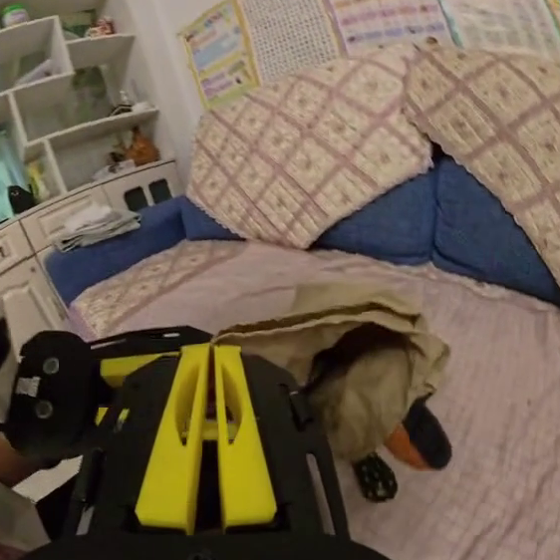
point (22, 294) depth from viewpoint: 1.08 m
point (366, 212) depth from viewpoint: 0.77 m
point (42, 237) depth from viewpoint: 1.15 m
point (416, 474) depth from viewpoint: 0.26 m
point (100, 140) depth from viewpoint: 1.69 m
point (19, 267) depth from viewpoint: 1.07 m
